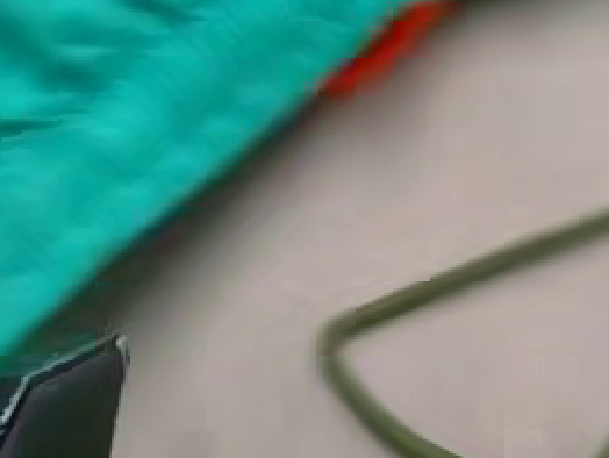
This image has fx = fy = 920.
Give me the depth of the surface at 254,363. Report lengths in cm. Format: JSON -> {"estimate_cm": 17.0}
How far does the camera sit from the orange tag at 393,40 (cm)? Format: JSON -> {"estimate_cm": 19.9}
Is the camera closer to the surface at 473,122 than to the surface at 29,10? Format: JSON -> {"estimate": false}
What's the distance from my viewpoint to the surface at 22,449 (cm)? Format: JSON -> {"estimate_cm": 6.9}
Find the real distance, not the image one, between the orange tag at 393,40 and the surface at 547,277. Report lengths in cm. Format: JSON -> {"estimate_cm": 6.0}
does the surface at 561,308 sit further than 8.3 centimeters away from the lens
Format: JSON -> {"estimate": true}
